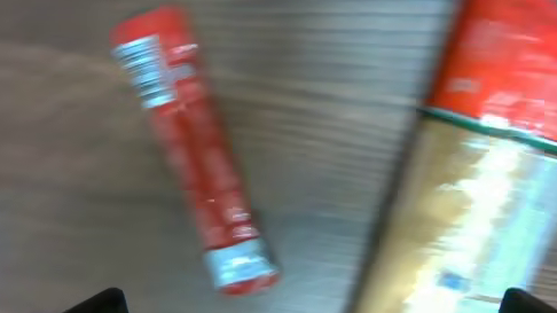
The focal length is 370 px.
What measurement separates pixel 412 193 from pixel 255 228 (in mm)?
88

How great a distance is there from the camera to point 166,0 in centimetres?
19.2

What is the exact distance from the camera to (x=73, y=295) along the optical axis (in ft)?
0.772

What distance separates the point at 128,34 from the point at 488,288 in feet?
0.730

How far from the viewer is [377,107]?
19.4 cm

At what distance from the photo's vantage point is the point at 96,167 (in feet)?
0.704

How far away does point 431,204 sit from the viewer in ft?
0.600

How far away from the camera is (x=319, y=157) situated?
203mm

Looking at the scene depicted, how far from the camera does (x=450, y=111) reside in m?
0.173

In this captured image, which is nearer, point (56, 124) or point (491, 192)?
point (491, 192)

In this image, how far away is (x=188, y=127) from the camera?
19.6 centimetres

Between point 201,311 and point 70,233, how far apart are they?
3.55 inches

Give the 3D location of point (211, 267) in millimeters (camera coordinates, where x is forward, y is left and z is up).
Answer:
(223, 40, -67)

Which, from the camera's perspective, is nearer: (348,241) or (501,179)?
(501,179)

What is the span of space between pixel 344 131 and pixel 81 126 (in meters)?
0.142

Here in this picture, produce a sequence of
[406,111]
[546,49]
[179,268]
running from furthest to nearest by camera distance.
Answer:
[179,268] → [406,111] → [546,49]

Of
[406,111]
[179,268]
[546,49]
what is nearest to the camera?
[546,49]

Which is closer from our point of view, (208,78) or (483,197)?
(483,197)

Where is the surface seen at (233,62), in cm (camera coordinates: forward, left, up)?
(19.6, 2.3, 4.8)

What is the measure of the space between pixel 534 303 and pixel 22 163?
246 millimetres

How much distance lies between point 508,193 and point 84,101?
0.726 ft

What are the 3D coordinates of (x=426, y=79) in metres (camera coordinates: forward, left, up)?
(0.189, -0.077, 0.040)

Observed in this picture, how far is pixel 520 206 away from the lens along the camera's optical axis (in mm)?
171
